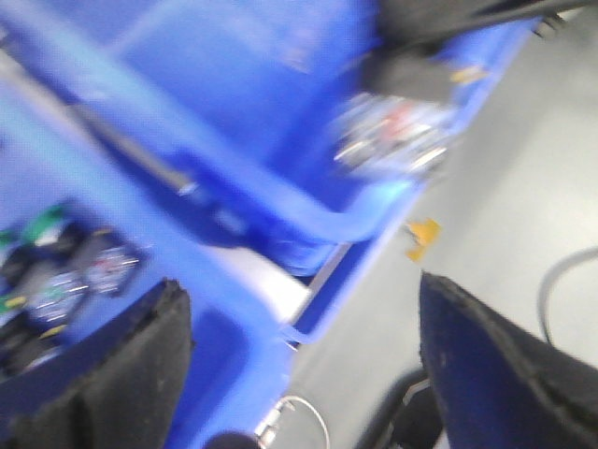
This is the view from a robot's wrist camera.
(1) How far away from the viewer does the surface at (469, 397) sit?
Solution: 9.3 cm
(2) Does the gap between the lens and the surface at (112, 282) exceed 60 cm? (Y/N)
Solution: N
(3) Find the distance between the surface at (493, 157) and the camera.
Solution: 132.0 cm
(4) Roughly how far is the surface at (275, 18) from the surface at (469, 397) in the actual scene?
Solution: 42.8 cm
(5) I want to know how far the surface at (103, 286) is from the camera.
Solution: 33.3 cm
